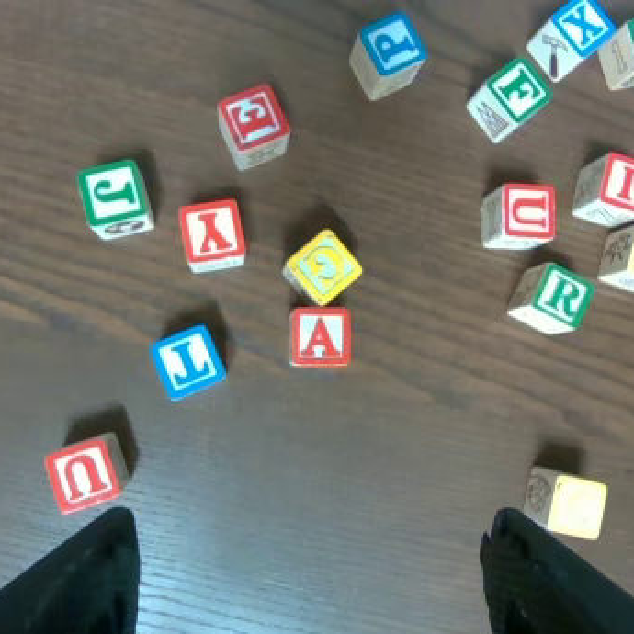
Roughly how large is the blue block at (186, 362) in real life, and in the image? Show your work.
Real span ≈ 3.0 cm
Opposite edges: (160, 374), (216, 350)
Span in the image = √((216 - 160)² + (374 - 350)²) = 61 px
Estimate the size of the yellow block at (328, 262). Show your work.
Real span ≈ 3.2 cm
Opposite edges: (299, 288), (345, 248)
Span in the image = √((345 - 299)² + (288 - 248)²) = 61 px
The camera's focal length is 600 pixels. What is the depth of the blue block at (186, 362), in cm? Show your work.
Depth = focal length · real span / span in the image = 600 · 3.0 / 61 = 29.5 cm
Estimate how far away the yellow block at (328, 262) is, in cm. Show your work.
Depth = focal length · real span / span in the image = 600 · 3.2 / 61 = 31.5 cm
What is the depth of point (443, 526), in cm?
34.2
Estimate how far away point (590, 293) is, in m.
0.330
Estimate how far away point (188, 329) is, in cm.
30.1
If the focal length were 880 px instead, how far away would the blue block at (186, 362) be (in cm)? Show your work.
Depth = focal length · real span / span in the image = 880 · 3.0 / 61 = 43.3 cm
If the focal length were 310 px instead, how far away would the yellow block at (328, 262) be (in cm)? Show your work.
Depth = focal length · real span / span in the image = 310 · 3.2 / 61 = 16.3 cm
